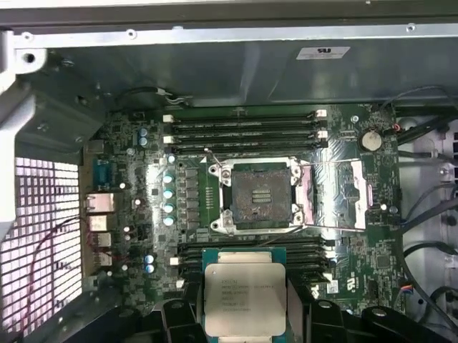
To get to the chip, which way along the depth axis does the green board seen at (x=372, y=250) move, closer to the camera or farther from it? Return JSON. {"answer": "closer"}
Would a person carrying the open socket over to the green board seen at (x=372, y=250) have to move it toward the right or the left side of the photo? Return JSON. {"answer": "right"}
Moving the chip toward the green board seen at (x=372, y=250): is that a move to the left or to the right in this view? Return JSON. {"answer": "right"}
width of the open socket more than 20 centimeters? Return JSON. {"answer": false}
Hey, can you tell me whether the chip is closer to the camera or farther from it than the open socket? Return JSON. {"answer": "closer"}
